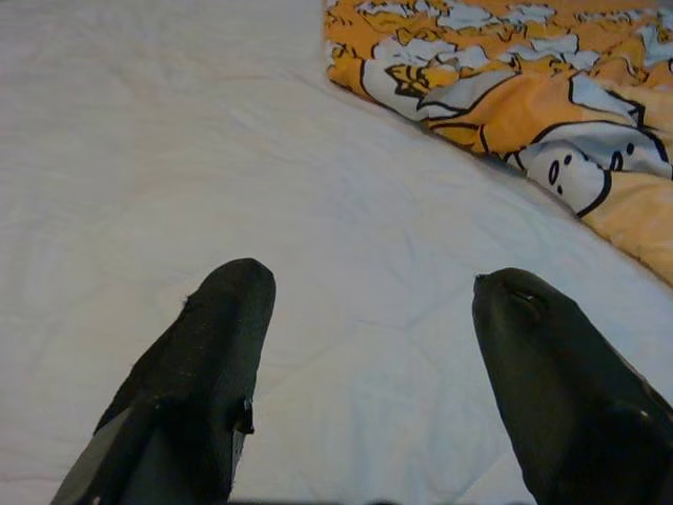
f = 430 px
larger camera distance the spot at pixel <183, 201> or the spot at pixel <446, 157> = The spot at pixel <446, 157>
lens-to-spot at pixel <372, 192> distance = 43.4 cm
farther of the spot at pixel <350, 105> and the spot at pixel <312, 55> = The spot at pixel <312, 55>
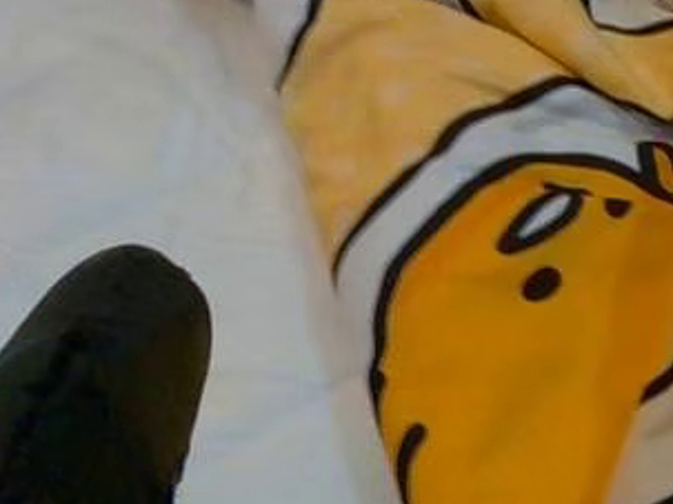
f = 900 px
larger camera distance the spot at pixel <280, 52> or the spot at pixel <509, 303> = The spot at pixel <280, 52>
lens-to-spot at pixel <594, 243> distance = 24.7 cm
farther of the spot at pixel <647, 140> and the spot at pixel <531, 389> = The spot at pixel <647, 140>
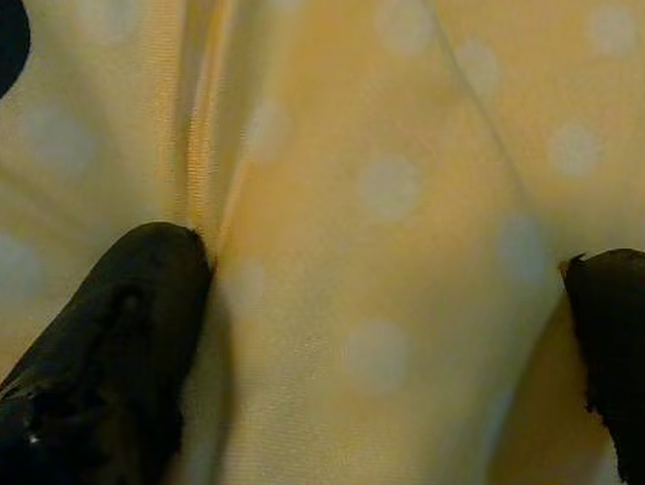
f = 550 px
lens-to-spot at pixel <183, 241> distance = 8.9 cm
